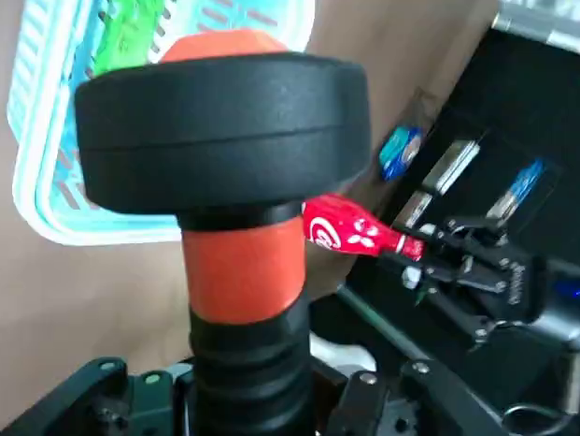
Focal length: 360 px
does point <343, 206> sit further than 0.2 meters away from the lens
yes

